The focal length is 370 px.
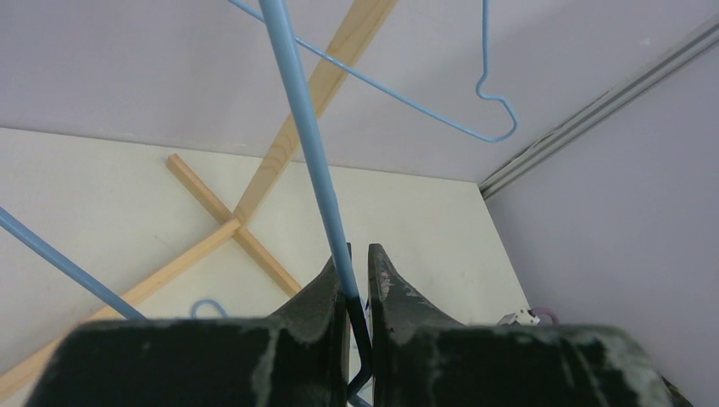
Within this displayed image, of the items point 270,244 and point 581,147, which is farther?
point 581,147

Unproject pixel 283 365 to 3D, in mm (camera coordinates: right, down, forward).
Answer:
(-7, 14, 32)

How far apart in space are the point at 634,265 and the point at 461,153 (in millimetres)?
385

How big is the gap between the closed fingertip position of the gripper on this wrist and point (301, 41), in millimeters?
360

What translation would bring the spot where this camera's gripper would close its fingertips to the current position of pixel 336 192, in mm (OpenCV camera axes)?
(-50, -40, 512)

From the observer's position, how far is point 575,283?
762 millimetres

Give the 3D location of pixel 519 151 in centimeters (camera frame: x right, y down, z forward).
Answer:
(35.3, -12.2, 83.7)

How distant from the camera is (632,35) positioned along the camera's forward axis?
0.58m

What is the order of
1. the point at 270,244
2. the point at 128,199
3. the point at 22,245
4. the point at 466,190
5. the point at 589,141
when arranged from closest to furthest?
the point at 22,245
the point at 128,199
the point at 270,244
the point at 589,141
the point at 466,190

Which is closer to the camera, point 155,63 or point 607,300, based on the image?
point 155,63

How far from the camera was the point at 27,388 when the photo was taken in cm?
33.9

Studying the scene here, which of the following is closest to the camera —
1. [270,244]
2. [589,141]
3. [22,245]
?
[22,245]

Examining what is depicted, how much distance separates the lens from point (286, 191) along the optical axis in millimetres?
604

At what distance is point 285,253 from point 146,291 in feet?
0.64

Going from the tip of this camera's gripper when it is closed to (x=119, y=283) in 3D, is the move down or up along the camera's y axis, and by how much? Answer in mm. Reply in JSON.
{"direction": "down", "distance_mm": 73}

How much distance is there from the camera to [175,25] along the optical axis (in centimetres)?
38.6

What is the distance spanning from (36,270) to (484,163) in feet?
2.60

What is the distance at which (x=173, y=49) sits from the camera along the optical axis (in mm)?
408

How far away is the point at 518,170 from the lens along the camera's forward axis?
2.819 ft

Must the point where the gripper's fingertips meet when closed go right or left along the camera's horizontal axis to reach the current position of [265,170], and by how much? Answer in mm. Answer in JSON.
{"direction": "left", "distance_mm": 110}

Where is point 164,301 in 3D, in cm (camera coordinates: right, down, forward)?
(-24.0, 11.5, 43.5)

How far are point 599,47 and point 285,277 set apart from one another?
2.009 feet

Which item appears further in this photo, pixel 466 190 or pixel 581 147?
pixel 466 190

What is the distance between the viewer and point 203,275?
0.47 meters

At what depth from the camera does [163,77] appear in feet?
1.43

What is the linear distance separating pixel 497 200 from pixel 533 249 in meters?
0.15

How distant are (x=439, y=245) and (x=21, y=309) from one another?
616mm
